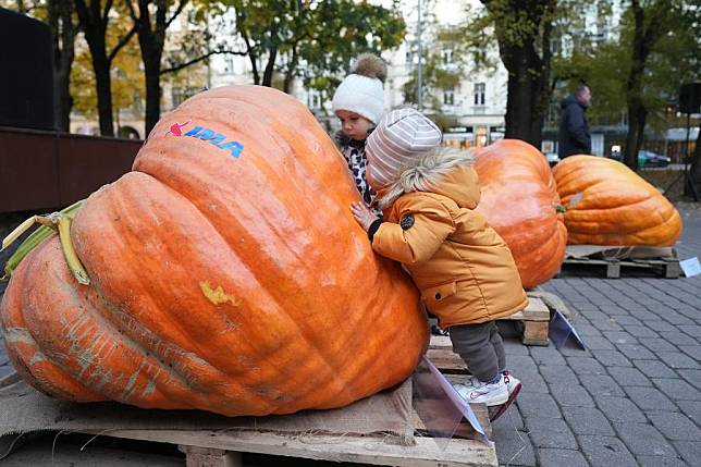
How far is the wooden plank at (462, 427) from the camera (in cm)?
210.0
